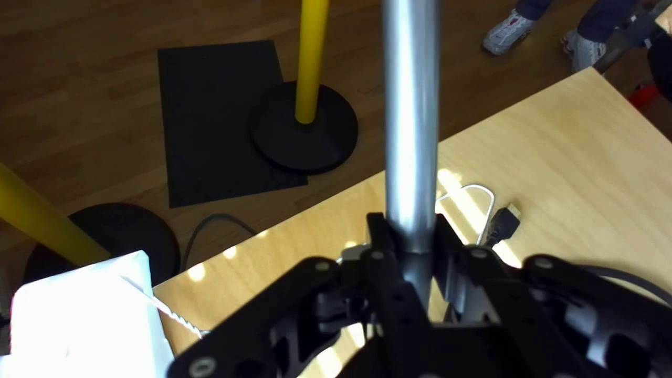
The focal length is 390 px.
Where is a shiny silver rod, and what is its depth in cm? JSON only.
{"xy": [411, 27], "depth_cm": 12.7}
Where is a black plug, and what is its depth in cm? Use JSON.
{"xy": [505, 222], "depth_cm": 32.4}
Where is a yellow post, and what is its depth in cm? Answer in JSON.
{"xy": [29, 213], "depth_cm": 65.8}
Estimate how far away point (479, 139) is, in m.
0.376
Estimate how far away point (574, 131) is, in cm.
39.6
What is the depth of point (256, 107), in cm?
123.9
